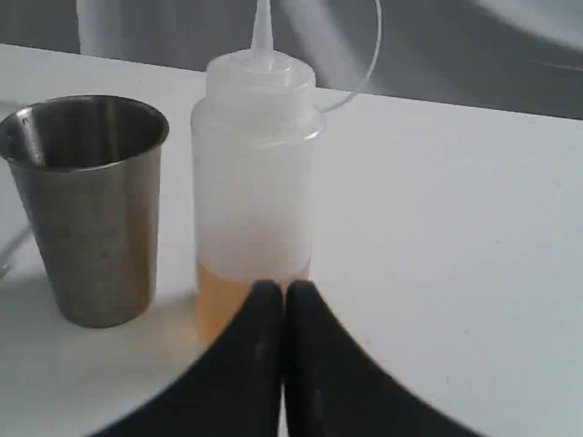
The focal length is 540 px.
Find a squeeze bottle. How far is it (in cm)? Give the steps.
Pixel: (254, 181)
Endpoints: (193, 171), (310, 168)
Size in pixels = √((310 - 193)² + (171 - 168)²) = 117 px
Physical size ≈ 5.9 cm
Depth = focal length × physical size / size in pixels = 540 × 5.9 / 117 = 27.2 cm
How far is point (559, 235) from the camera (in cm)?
46.8
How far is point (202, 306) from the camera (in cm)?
32.4
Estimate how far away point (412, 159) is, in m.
0.563
